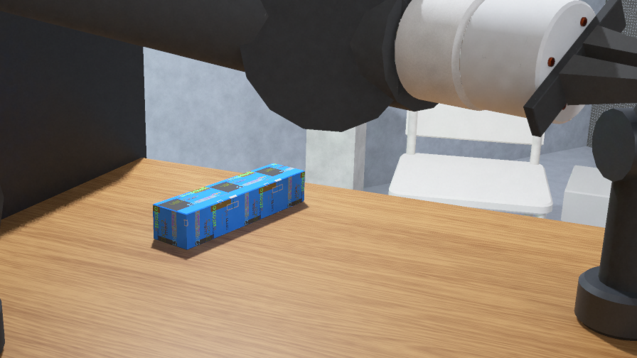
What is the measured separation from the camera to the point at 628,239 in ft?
2.053

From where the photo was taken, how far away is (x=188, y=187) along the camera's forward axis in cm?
95.2

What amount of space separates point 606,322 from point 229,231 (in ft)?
1.187

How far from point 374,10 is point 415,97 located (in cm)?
5.9

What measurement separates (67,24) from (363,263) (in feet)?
1.163

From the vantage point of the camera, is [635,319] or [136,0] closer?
[136,0]

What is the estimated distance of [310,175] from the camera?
9.301ft

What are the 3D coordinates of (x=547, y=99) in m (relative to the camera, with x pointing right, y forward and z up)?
(0.115, 0.425, 0.040)

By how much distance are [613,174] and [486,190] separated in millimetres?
1724

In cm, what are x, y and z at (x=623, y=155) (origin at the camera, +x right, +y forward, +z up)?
(21.8, 60.2, 1.7)

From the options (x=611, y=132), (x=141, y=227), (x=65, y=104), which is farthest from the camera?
(x=65, y=104)

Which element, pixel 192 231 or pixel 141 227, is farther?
pixel 141 227

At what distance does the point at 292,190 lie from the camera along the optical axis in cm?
89.7

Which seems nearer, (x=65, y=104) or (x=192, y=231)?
(x=192, y=231)

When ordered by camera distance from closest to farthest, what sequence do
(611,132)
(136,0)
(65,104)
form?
1. (136,0)
2. (611,132)
3. (65,104)

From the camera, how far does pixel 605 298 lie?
63.2 centimetres

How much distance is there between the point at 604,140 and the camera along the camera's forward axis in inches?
24.57

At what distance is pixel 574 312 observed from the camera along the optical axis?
68.0 centimetres

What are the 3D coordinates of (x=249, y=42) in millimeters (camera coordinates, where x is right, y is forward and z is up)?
(-42, 518, 84)

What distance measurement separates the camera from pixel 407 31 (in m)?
0.481

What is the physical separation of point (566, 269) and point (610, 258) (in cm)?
12.5

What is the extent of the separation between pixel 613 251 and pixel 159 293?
35.9 centimetres

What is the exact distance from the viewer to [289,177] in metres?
0.888
